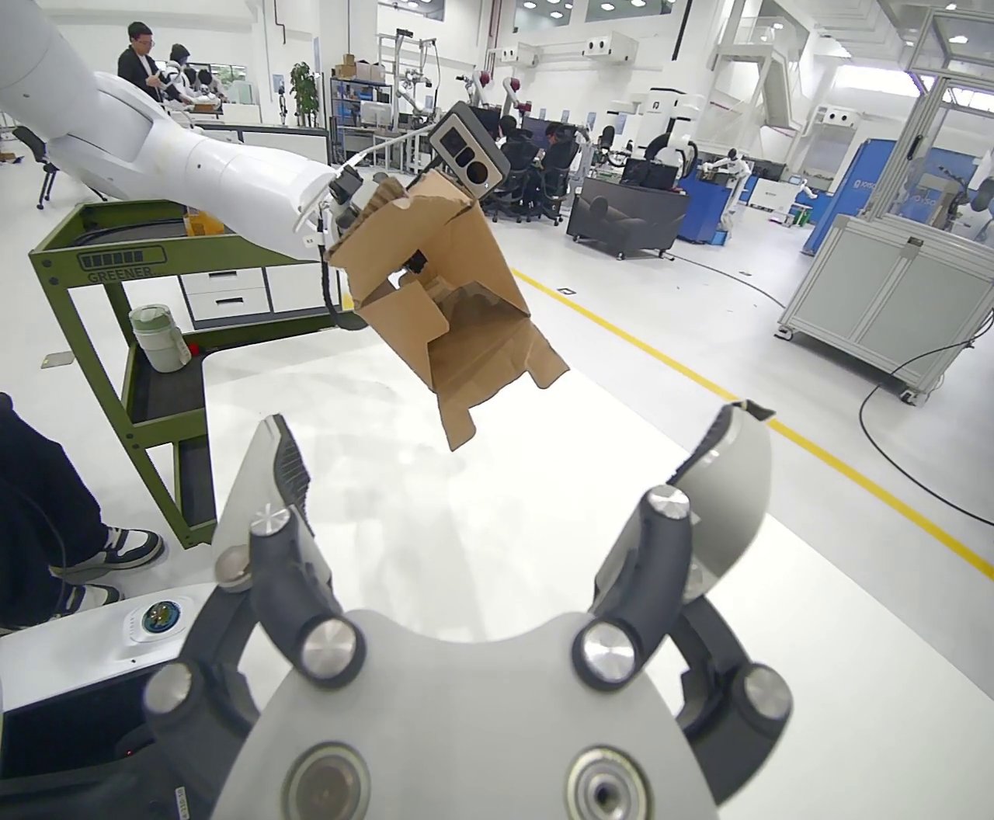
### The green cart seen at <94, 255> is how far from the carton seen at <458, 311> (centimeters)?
59.3 centimeters

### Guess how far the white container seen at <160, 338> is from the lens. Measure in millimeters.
771 millimeters

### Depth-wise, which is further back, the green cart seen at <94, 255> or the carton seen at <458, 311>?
the green cart

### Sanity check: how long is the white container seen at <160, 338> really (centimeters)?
14.8 centimeters

